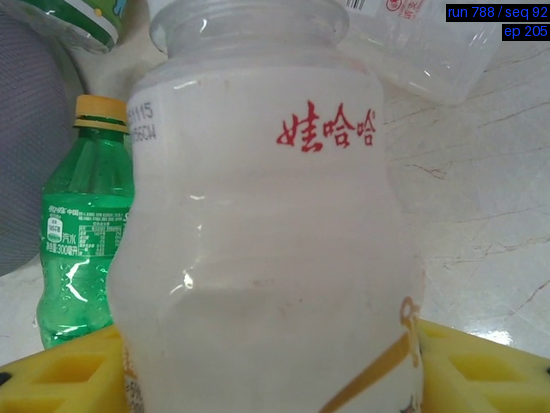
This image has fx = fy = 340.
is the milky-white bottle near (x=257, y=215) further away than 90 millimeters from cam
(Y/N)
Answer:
N
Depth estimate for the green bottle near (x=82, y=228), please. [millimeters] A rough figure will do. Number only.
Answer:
188
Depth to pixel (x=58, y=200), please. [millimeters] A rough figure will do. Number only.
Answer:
188
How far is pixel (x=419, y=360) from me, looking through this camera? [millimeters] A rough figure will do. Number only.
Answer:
64
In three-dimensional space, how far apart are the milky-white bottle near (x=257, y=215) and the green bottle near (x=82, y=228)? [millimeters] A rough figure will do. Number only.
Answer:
164
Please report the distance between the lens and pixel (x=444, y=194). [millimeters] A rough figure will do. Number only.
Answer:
181
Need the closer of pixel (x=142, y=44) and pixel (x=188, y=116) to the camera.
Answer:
pixel (x=188, y=116)
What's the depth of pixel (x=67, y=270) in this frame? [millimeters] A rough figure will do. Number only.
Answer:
192
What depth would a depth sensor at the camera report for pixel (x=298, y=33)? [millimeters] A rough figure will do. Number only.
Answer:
74
